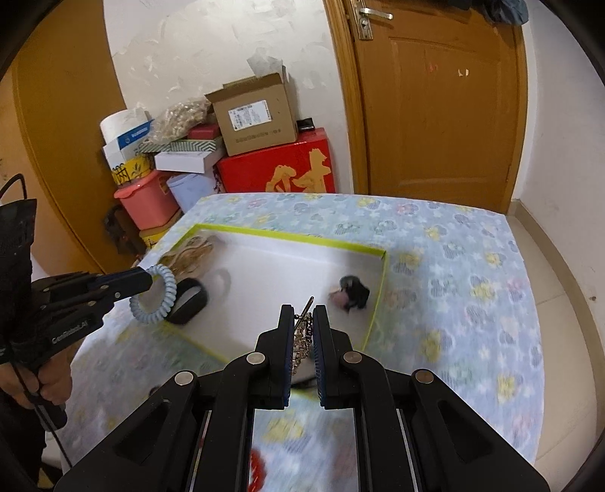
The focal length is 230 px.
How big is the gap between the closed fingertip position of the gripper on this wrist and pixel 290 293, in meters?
0.117

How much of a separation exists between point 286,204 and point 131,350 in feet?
1.060

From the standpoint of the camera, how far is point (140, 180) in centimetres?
68.0

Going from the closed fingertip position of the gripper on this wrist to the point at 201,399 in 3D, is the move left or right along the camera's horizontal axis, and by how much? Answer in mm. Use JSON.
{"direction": "left", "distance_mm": 32}

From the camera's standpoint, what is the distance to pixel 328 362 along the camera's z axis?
73 millimetres

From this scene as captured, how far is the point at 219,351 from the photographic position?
0.208 metres

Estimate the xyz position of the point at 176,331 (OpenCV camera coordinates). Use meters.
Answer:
(-0.145, 0.090, 0.233)

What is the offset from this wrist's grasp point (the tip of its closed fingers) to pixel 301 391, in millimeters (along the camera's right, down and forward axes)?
(-1, 77, 40)

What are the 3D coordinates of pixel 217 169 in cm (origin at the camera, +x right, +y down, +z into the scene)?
(-30.3, -30.9, 77.6)

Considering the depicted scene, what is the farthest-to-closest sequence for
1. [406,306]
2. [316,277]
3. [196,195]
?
1. [196,195]
2. [316,277]
3. [406,306]

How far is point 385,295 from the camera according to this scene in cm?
22.1

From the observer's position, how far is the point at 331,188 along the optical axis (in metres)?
0.823

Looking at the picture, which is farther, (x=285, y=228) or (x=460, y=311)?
(x=285, y=228)

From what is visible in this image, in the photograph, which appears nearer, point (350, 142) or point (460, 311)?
point (460, 311)

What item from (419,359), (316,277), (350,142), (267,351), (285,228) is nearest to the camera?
(267,351)

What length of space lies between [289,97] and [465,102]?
0.706 m

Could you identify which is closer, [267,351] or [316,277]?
[267,351]

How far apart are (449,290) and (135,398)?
0.360 m

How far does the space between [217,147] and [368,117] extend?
1.794 feet

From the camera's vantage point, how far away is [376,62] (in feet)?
1.865

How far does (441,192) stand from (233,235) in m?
0.984

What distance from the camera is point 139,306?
0.162 meters

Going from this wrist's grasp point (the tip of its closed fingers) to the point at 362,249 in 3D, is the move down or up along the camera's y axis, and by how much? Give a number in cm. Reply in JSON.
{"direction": "up", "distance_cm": 4.1}

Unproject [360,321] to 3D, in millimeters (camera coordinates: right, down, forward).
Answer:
(55, 62, 205)

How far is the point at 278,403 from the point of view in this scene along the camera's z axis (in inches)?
2.41

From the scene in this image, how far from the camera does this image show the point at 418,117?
0.691 meters

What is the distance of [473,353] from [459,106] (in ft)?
3.107
